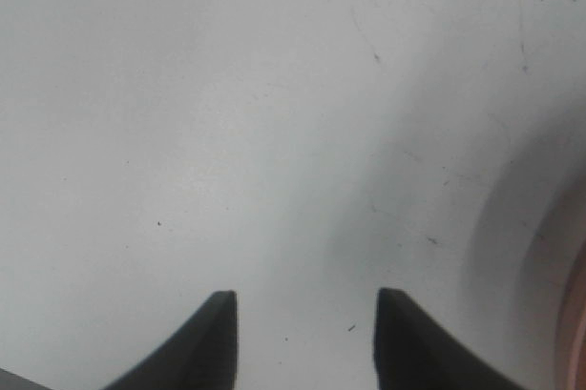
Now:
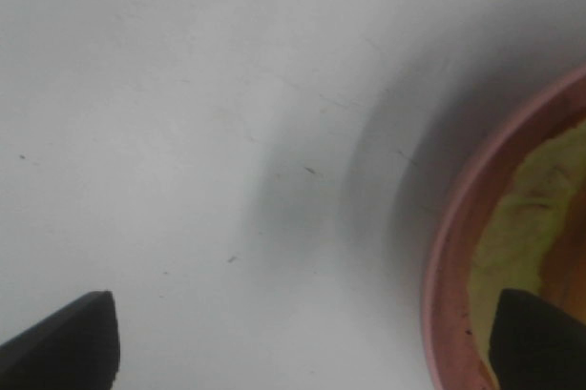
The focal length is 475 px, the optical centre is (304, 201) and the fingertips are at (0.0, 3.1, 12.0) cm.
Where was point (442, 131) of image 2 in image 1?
[568, 204]
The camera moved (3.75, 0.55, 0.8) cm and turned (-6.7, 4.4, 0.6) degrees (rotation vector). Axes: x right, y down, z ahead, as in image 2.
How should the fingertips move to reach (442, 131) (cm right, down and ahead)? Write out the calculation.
Same point in image 1: (568, 204)
Lens distortion: small
With the camera's turn undone = (568, 204) rotated by (6.7, -4.4, -0.6) degrees = (523, 147)
Disparity in x = 523 - 442 = 81 px
Pixels from centre = 523 - 304 = 219 px
Depth = (focal length × move right - pixels from centre × move ahead) / disparity = (475 × 3.75 - 219 × 0.8) / 81 = (1781.25 - 175.2) / 81 = 1606.05 / 81 = 19.8 cm
Right of the camera = (x - centre x) × depth / focal length = (442 - 304) × 19.8 / 475 = 5.8 cm
Down from the camera = (y - centre y) × depth / focal length = (131 - 201) × 19.8 / 475 = -2.9 cm
From the fingertips = (right, down, depth) - fingertips = (5.8, -2.9, 19.8) - (0.0, 3.1, 12.0) = (5.8, -6.0, 7.8) cm
Would closing now pinch that exact spot? no
